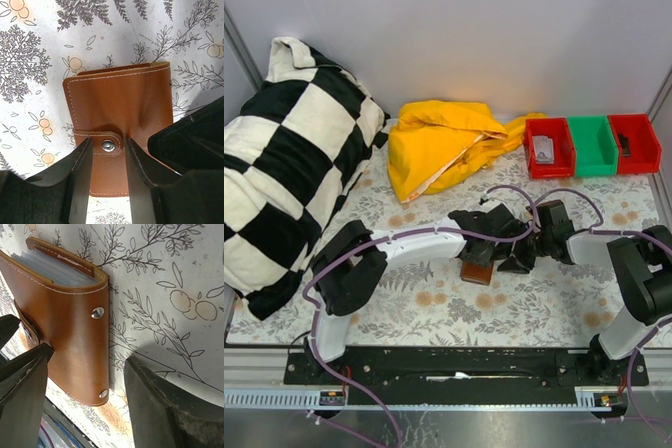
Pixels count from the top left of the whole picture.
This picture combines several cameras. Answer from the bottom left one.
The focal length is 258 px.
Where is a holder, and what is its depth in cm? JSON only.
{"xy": [70, 320], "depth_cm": 12.8}
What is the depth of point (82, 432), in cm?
34.1
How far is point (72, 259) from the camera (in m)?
0.135
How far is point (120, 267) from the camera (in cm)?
11.4
